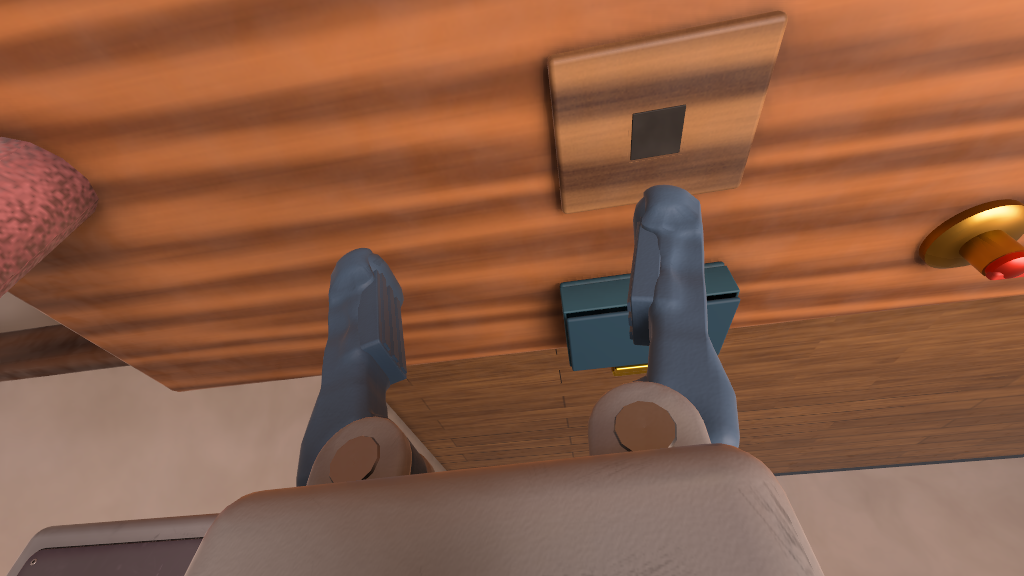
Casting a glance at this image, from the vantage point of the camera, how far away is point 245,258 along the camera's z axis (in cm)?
37.4

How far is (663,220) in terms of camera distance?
0.098 metres

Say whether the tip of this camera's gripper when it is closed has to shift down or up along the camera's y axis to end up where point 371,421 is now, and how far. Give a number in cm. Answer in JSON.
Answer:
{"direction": "down", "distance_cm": 3.8}

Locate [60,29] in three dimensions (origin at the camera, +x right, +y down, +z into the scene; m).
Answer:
(-0.265, -0.152, 0.237)

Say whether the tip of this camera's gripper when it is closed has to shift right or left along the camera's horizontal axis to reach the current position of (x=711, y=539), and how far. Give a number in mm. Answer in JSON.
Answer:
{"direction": "right", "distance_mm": 20}

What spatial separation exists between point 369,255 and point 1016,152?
483mm

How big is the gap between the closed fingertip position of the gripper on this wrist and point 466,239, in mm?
247

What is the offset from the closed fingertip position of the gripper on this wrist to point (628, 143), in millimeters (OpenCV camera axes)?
(84, -90, 163)

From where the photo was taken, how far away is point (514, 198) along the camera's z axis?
33.2 cm

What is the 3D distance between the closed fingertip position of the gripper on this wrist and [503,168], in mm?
205

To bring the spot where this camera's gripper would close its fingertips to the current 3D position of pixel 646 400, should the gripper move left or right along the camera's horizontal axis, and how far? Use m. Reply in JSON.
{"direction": "right", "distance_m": 0.023}

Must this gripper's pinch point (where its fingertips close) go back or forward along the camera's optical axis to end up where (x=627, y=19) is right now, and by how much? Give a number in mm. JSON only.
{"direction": "forward", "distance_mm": 117}

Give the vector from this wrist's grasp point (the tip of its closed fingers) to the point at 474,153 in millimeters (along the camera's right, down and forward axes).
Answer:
(-27, -88, 179)

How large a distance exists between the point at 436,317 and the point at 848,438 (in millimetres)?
3441

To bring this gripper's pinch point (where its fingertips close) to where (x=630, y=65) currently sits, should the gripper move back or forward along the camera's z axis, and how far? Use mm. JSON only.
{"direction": "forward", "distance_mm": 125}

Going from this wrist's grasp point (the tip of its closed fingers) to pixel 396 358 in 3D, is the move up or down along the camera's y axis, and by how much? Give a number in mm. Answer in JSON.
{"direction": "down", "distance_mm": 30}

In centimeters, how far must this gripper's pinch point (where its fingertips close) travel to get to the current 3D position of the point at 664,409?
7.1

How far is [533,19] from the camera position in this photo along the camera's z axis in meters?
0.239

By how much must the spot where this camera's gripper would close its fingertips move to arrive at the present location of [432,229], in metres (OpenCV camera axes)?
(-0.069, -0.039, 0.232)

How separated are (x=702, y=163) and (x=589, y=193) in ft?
0.277
